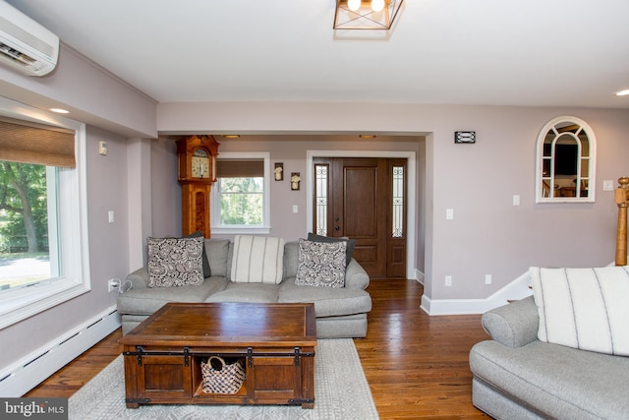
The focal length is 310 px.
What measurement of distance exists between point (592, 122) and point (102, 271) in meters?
5.40

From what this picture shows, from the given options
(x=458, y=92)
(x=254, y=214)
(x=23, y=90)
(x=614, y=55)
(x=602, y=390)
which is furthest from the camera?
(x=254, y=214)

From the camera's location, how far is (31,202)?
2.35 meters

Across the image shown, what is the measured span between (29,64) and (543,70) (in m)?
3.55

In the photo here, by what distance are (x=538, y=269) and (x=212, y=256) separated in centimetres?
296

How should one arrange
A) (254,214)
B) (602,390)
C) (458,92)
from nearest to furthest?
(602,390) < (458,92) < (254,214)

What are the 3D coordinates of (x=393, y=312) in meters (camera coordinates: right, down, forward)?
(0.91, 1.17, 3.54)

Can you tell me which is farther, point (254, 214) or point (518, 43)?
point (254, 214)

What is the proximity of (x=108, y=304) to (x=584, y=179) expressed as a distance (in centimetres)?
525

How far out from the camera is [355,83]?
9.15 ft

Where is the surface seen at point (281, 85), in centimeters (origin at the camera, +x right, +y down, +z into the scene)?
(-30, -115, 284)

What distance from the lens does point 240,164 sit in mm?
4695

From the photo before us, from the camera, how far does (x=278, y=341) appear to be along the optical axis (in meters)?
1.84

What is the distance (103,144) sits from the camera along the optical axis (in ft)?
9.54

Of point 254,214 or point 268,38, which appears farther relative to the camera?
point 254,214

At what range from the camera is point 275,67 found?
246cm

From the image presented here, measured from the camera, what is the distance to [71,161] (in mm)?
2533

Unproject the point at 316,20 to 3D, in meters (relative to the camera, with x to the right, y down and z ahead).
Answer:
(0.01, -1.12, 1.82)

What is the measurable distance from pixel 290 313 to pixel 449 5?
216 cm

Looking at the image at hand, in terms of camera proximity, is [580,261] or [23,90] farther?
[580,261]

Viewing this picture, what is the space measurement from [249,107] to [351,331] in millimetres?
2510

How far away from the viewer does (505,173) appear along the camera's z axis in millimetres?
3482

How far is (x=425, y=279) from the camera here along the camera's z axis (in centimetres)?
369
